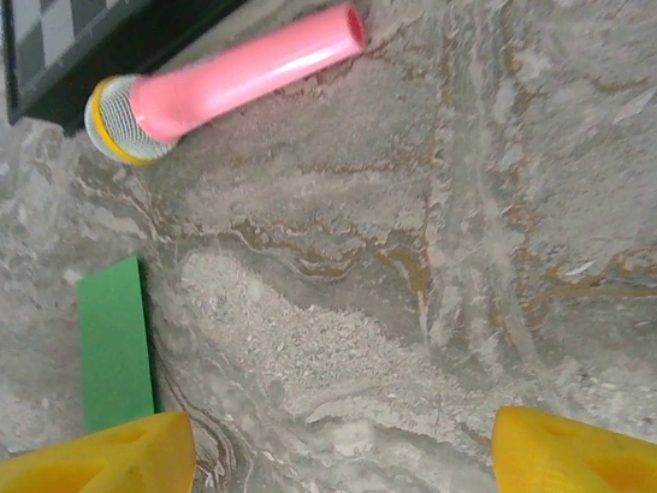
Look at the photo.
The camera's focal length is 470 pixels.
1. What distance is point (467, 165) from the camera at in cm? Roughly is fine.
Looks like 19 centimeters.
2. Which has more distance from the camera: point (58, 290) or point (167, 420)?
Point (58, 290) sits farther back.
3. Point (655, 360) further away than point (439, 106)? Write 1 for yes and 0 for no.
0
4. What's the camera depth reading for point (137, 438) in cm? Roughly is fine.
It's roughly 8 centimeters from the lens.
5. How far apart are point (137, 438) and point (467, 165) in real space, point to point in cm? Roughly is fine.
It comes to 16 centimeters.
